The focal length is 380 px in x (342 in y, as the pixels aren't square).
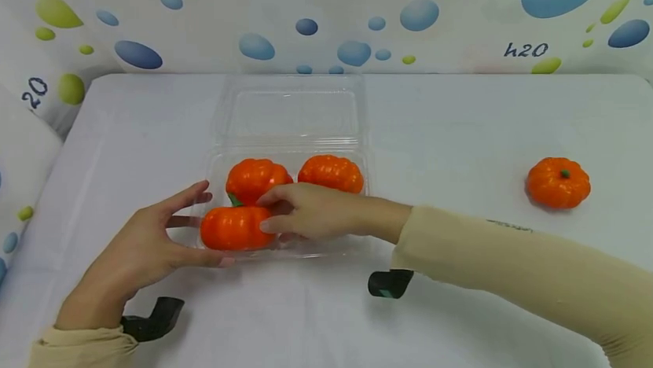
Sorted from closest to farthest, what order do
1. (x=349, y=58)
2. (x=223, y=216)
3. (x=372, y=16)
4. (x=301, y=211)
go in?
(x=301, y=211), (x=223, y=216), (x=372, y=16), (x=349, y=58)

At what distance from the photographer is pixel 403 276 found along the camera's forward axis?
14.16 inches

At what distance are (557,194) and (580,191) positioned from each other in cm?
3.1

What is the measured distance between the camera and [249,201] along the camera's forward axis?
0.475m

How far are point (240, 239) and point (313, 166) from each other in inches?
5.06

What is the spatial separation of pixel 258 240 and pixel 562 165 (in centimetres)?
42.4

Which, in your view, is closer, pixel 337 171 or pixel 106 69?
pixel 337 171

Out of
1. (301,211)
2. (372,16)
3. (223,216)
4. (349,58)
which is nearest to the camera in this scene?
(301,211)

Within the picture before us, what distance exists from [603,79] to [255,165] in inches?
26.55

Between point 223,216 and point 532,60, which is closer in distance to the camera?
point 223,216

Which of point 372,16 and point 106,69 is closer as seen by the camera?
point 372,16

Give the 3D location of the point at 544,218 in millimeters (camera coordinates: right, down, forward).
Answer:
(315, 56, 516)

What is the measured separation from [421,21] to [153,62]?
17.38 inches

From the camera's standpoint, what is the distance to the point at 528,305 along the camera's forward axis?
0.285 metres

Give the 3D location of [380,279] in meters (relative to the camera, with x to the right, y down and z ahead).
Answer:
(0.053, 0.104, 0.375)

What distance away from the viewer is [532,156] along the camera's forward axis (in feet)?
1.883

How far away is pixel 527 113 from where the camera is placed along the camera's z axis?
2.004 feet

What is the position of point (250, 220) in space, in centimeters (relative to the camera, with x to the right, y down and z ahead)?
(-8.3, 4.5, 43.3)

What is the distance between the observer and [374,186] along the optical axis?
557mm

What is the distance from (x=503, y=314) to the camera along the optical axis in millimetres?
459

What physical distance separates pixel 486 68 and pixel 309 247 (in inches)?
18.96

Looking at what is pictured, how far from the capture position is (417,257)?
32.3 cm

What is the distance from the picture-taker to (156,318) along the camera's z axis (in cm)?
40.4
